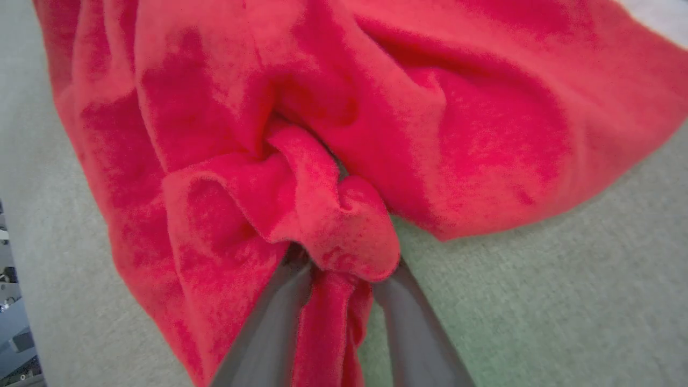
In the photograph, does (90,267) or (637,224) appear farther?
(90,267)

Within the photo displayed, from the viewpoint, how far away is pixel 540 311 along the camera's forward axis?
104mm

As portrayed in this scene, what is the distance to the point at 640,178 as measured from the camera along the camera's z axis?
0.114 m

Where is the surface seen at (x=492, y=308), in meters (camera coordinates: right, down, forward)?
(0.060, 0.047, 0.105)

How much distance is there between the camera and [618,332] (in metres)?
0.101

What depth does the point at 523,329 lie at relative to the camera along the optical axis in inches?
4.07

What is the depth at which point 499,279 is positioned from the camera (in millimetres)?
107

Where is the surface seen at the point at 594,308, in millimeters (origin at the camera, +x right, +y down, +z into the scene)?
(103, 47, 103)

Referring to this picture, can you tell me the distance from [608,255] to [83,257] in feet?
0.825

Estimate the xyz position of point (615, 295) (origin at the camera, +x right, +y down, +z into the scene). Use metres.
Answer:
(0.113, 0.043, 0.104)

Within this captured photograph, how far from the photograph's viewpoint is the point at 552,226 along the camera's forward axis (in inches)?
4.30

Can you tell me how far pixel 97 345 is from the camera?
127mm

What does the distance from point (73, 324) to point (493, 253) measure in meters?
0.209

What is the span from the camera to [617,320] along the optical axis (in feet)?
0.334

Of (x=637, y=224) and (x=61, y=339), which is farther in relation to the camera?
(x=61, y=339)

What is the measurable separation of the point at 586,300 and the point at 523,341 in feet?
0.103

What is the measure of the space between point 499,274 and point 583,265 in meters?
0.036

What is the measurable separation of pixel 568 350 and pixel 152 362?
18.1 centimetres

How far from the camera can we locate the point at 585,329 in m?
0.102

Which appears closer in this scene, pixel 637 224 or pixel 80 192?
pixel 637 224
